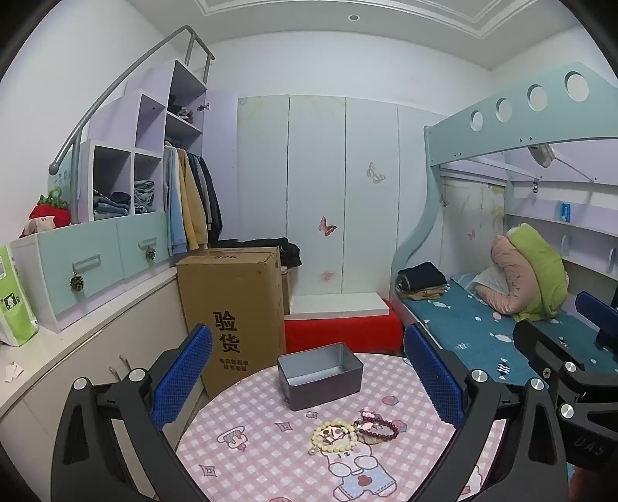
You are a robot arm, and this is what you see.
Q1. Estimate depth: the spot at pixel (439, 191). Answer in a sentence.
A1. That's 1.59 m.

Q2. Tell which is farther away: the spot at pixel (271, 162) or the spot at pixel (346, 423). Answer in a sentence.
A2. The farther one is the spot at pixel (271, 162).

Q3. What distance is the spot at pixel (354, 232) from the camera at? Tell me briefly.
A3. Depth: 1.67 m.

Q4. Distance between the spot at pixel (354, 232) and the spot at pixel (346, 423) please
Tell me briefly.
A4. Somewhere around 1.44 m.

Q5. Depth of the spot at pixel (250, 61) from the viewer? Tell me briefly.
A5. Depth: 1.34 m.

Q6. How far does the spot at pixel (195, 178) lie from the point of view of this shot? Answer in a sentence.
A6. It's about 1.22 m away.

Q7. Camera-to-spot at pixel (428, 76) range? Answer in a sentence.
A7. Its depth is about 1.39 m.

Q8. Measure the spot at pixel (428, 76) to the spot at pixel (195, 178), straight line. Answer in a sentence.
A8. They're about 1.99 m apart.

